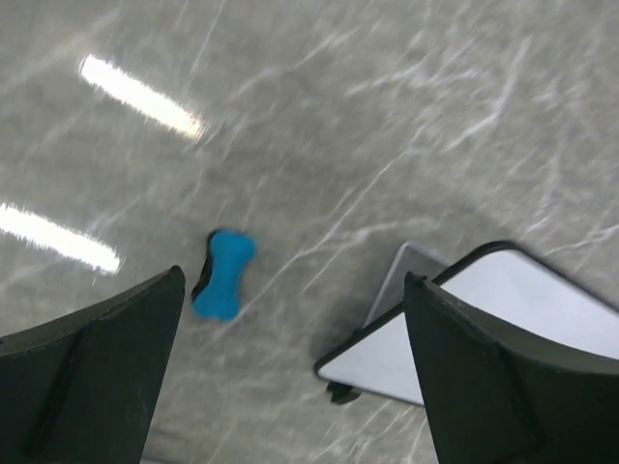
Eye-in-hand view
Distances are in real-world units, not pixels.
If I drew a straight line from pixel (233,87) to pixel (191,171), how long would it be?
0.075 meters.
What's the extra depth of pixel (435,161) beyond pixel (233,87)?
0.082 meters.
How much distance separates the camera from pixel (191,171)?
0.301 meters.
